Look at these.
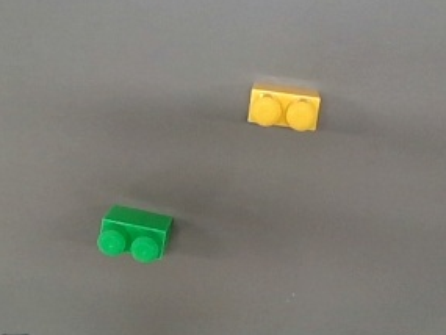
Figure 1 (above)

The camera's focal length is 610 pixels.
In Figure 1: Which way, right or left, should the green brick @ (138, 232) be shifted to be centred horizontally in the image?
right
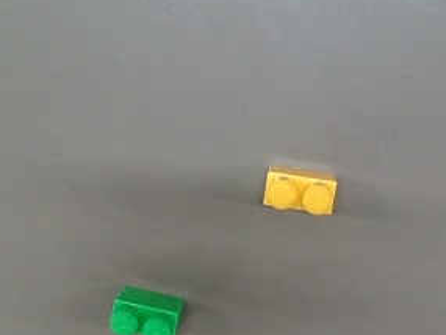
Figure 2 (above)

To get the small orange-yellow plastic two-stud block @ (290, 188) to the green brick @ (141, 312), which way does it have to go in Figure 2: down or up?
down
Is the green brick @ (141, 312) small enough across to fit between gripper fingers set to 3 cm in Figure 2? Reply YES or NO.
NO
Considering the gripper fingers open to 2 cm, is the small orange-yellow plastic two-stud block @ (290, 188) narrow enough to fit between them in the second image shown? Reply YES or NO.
NO
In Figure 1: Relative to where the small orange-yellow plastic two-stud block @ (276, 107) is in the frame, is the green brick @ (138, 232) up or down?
down
